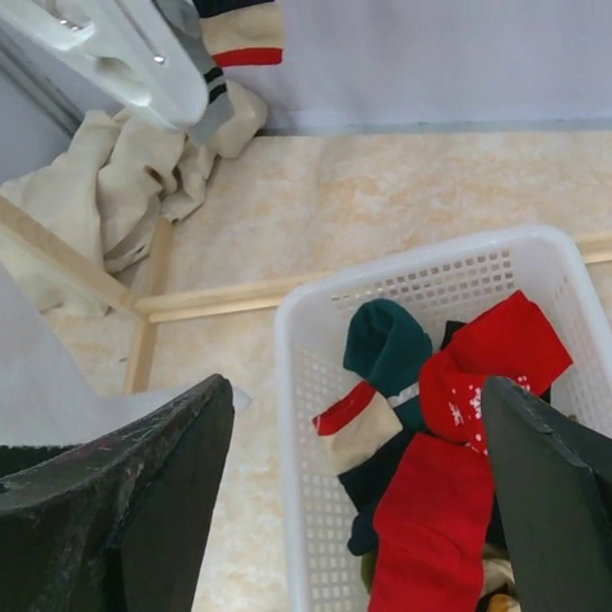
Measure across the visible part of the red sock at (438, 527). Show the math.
Real span ≈ 8.0 cm
Opposite edges: (373, 520), (485, 533)
Apparent span = √((485 - 373)² + (533 - 520)²) = 113 px
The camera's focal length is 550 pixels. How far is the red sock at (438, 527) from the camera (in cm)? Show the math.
Distance = focal length × real span / apparent span = 550 × 8.0 / 113 = 38.9 cm
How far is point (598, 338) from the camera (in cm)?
40.8
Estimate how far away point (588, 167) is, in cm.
59.8
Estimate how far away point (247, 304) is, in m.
0.620
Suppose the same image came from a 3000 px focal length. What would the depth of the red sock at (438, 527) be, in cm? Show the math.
Distance = focal length × real span / apparent span = 3000 × 8.0 / 113 = 212.4 cm
